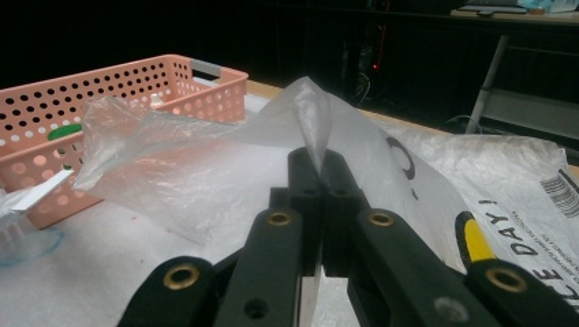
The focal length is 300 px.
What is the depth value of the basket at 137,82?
49.2cm

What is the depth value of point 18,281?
23.4cm

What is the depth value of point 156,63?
49.9cm

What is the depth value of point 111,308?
21.1cm

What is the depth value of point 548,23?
77.1cm

